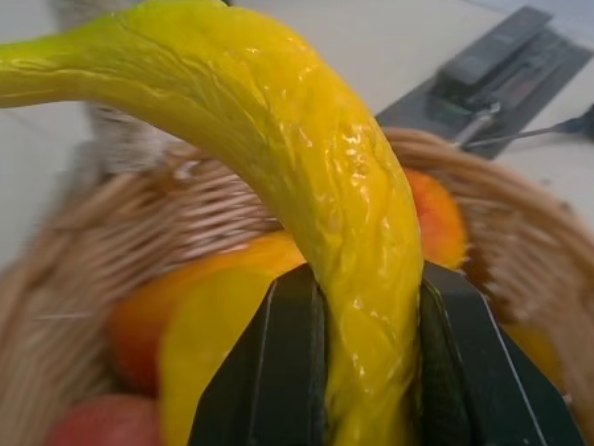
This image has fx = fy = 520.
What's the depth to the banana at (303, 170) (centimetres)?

8.3 centimetres

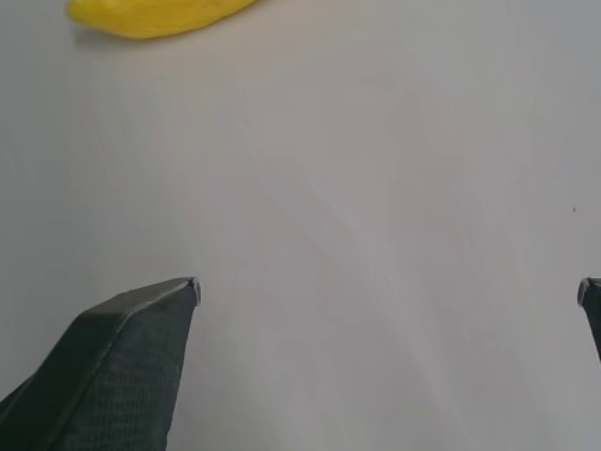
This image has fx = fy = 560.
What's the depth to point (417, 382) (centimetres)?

17.5 centimetres

